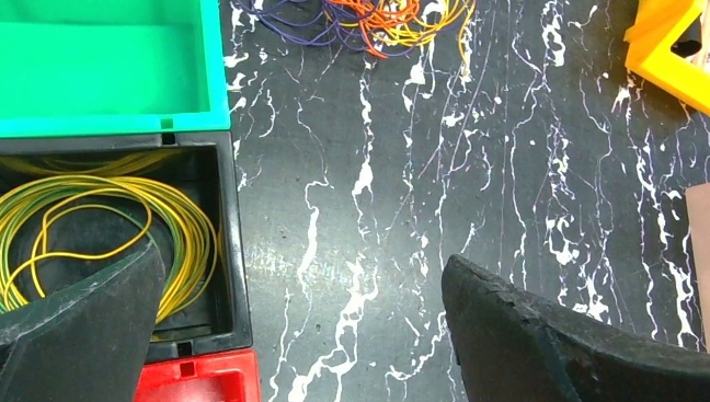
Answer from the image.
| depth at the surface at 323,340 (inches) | 13.2 |
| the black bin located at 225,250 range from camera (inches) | 10.0 |
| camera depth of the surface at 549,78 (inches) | 18.4 |
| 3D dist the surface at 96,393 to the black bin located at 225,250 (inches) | 6.2 |
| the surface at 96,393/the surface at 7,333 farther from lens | surface at 96,393 |
